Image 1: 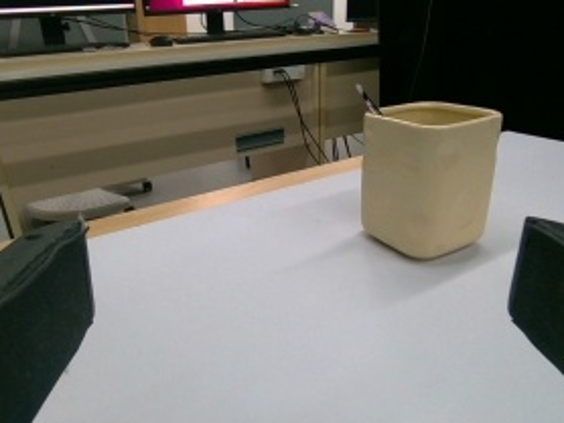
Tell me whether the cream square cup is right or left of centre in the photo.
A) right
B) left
A
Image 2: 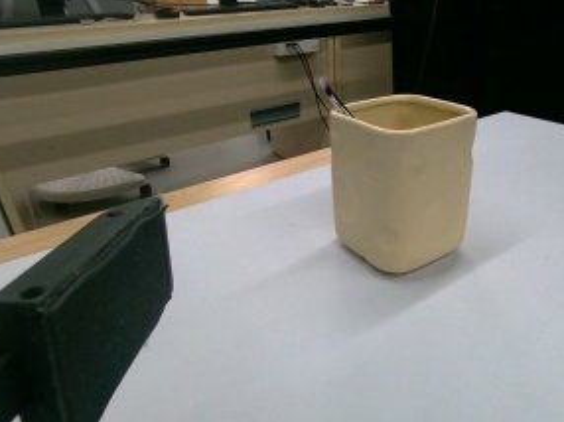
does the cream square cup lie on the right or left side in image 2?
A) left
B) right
B
